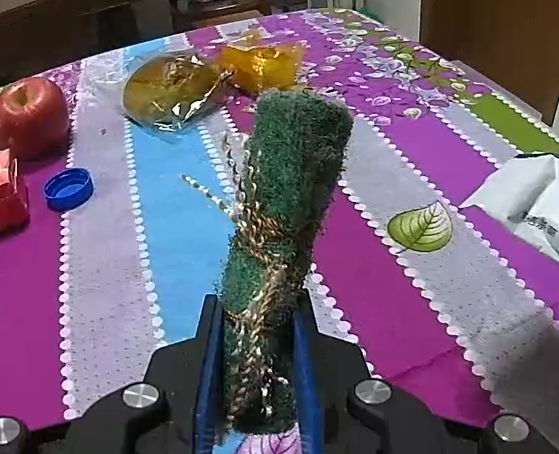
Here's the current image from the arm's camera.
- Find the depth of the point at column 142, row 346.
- 221 mm.
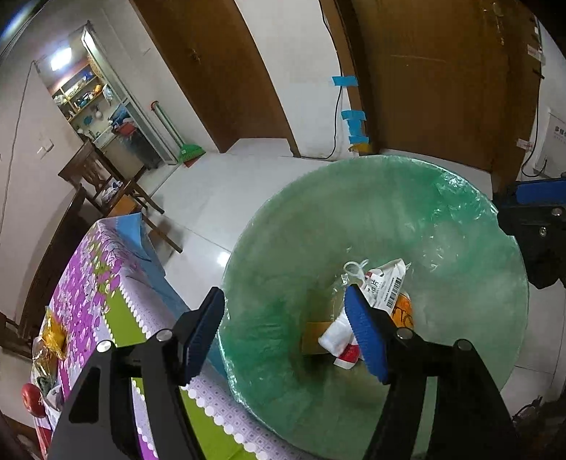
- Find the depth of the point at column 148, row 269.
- 329 mm.
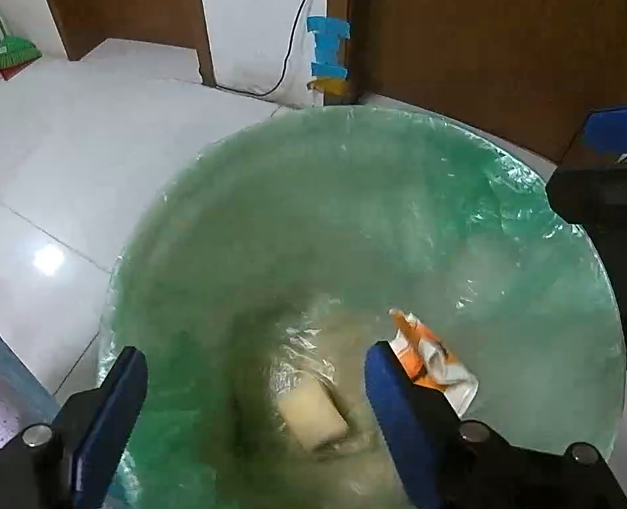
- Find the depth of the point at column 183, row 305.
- 214 mm.
